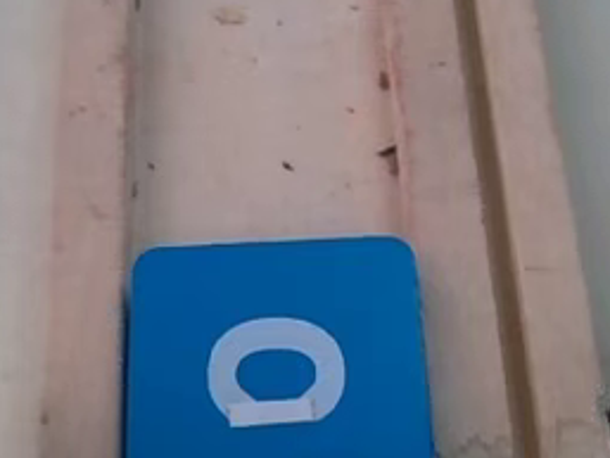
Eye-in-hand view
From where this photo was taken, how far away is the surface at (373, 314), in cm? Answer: Roughly 9.9cm.
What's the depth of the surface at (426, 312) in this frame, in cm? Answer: Maybe 10.4cm.
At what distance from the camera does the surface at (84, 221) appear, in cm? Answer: The depth is 11.0cm.
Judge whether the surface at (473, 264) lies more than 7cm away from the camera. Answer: Yes.
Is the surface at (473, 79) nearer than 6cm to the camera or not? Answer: No.
